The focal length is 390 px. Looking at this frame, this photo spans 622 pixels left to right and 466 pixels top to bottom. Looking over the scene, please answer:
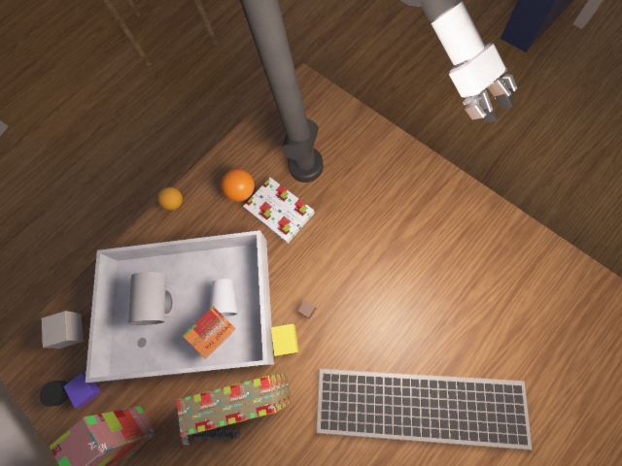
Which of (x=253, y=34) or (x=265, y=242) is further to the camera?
(x=265, y=242)

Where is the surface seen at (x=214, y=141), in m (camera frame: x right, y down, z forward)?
(-0.480, -0.456, 1.938)

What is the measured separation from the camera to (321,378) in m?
0.86

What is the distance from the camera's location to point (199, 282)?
38.05 inches

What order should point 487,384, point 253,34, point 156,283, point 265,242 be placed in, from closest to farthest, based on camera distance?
1. point 253,34
2. point 487,384
3. point 156,283
4. point 265,242

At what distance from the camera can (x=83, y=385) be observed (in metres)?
0.89

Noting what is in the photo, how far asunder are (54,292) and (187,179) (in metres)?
1.15

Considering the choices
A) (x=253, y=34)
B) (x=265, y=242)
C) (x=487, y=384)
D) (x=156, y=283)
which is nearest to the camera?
(x=253, y=34)

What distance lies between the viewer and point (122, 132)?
2.01m

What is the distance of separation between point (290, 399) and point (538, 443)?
1.687 feet

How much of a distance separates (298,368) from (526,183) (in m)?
1.38

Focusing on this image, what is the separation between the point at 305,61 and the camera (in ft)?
6.70

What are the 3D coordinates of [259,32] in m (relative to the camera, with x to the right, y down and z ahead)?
(-0.077, -0.304, 0.592)

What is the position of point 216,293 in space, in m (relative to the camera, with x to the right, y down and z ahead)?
(-0.216, 0.139, 0.892)

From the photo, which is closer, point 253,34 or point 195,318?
point 253,34

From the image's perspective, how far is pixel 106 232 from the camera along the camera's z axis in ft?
6.01

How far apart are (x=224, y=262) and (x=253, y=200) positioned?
0.568 ft

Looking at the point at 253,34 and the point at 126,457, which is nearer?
the point at 253,34

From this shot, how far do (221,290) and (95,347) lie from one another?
30.7cm

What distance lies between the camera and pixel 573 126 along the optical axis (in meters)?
1.78

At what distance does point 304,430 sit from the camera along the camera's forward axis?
0.84 metres

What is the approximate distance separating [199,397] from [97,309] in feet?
1.26

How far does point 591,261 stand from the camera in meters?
0.90
